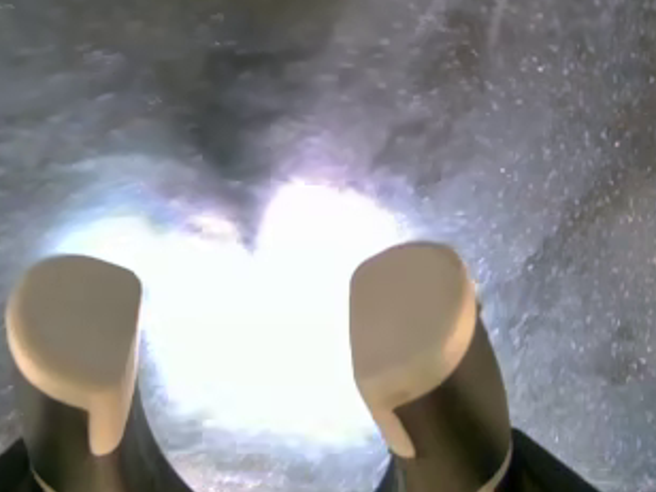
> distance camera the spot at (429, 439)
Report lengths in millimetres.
The spot at (429, 439) sits 73 mm from the camera.
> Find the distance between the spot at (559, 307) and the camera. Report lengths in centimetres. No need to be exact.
In this image, the depth of the spot at (559, 307) is roughly 29 cm.
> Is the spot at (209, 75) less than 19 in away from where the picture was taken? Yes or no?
Yes
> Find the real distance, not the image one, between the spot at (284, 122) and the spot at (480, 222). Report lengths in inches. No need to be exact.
The distance of the spot at (284, 122) from the spot at (480, 222) is about 3 in.
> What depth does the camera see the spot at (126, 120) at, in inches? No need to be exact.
The spot at (126, 120) lies at roughly 10 in from the camera.
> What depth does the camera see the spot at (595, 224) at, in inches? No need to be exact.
Relative to the camera, the spot at (595, 224) sits at a depth of 11 in.
